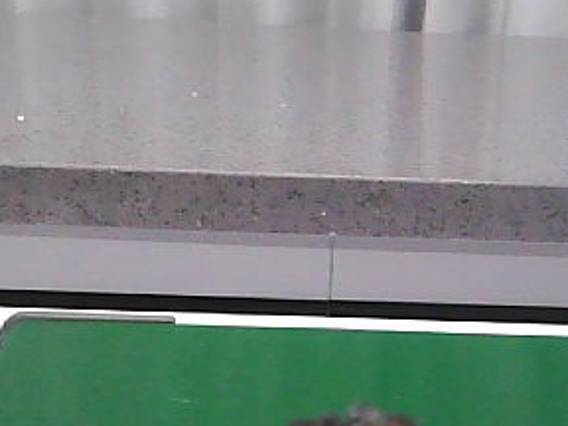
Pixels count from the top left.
Which is further off, the point at (267, 34) or the green belt at (539, 425)? The point at (267, 34).
Next: the point at (421, 273) or the point at (170, 401), which is closer to the camera? The point at (170, 401).
Find the distance between the point at (170, 401) and the green belt at (539, 425). Answer in inches. Around 5.8 in.
If I'm looking through this camera, how far away is the point at (85, 395)? Answer in inches. Around 15.5 in.
More than 60 in between the camera and the point at (79, 150)? No.
For this image, determine the depth of the point at (409, 190). Answer in inches. Around 23.5 in.
Give me the direct distance from the point at (79, 150) to the point at (85, 395). Answer in inches. Around 10.4 in.
is the camera less than 20 in away from the point at (103, 304) No.
